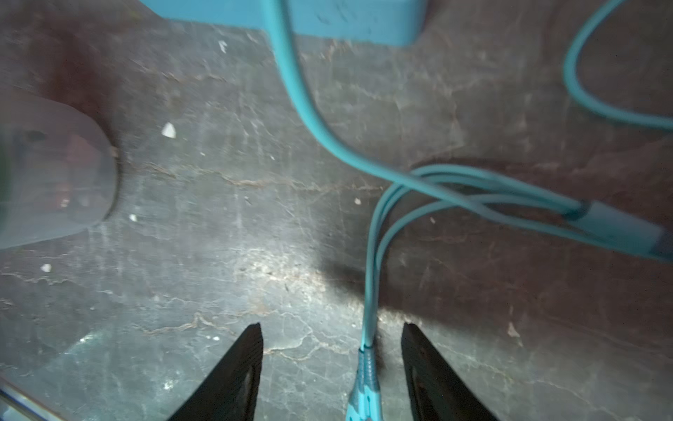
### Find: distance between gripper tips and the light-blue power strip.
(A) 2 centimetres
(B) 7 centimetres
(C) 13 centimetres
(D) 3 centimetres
C

